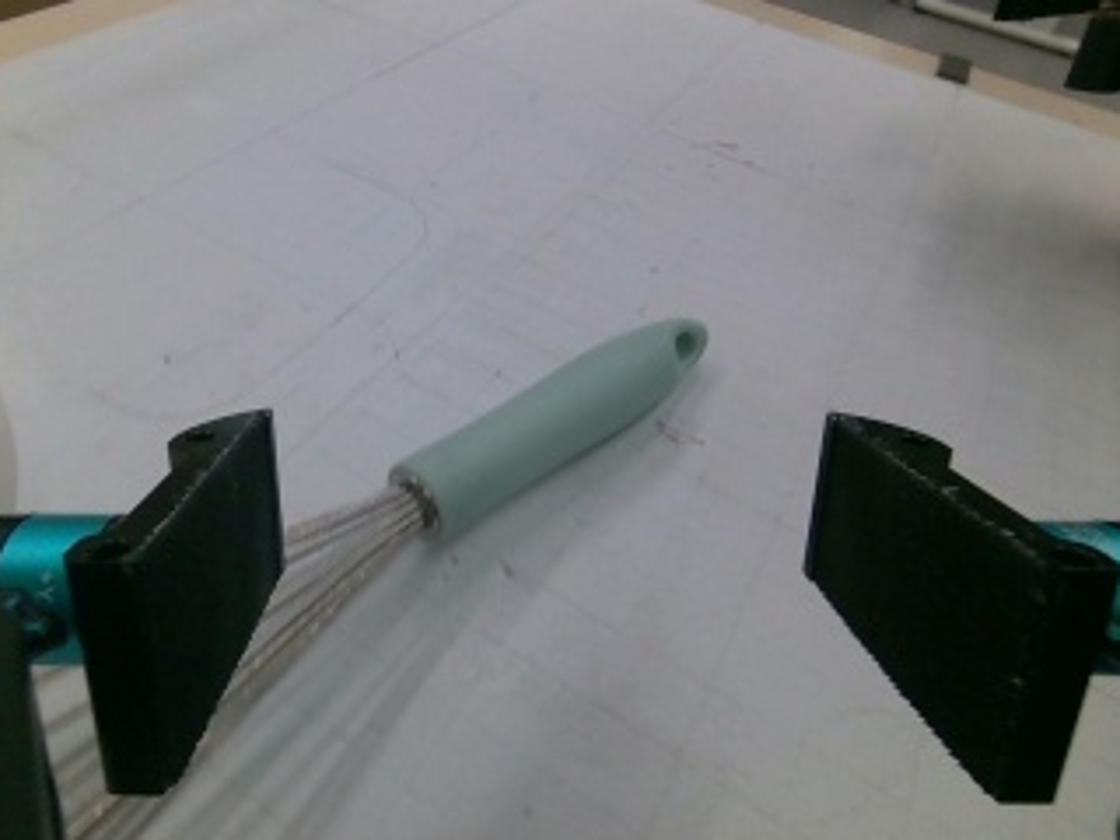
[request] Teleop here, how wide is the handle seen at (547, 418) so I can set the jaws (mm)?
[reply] ~23 millimetres
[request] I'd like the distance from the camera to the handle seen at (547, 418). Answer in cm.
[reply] ~21 centimetres
